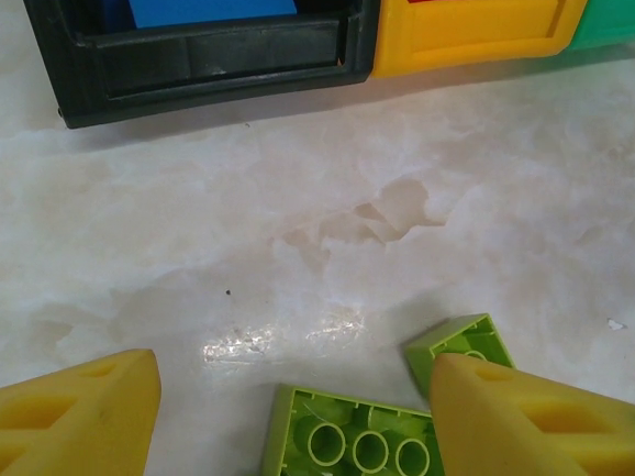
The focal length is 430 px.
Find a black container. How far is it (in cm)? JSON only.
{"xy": [134, 74], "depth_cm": 14.4}
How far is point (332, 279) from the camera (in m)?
0.18
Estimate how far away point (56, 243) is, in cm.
15.8
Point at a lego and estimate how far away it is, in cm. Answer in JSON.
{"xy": [470, 335], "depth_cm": 17.2}
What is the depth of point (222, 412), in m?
0.16
